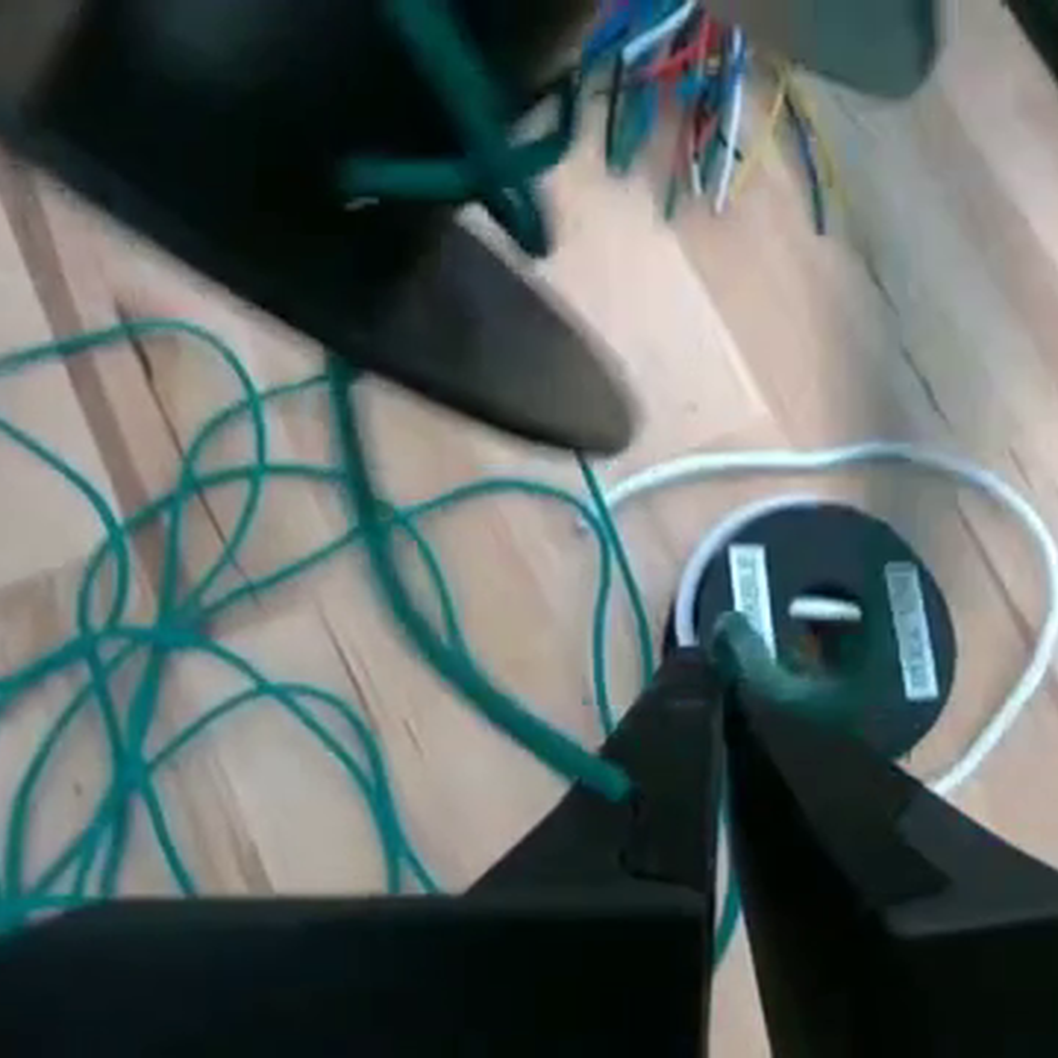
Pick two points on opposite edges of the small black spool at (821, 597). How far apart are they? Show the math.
Actual span ≈ 6.5 cm
Edges: (734, 541), (951, 681)
Apparent span = sqrt((951 - 734)^2 + (681 - 541)^2) = 258 px
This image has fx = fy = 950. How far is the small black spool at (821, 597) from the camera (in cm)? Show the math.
Distance from the camera = focal length * actual span / apparent span = 950 * 6.5 / 258 = 23.9 cm
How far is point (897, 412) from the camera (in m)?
0.299
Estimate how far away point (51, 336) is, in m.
0.242
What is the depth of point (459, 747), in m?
0.236
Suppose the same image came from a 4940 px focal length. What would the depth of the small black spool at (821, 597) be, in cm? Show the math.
Distance from the camera = focal length * actual span / apparent span = 4940 * 6.5 / 258 = 124.5 cm
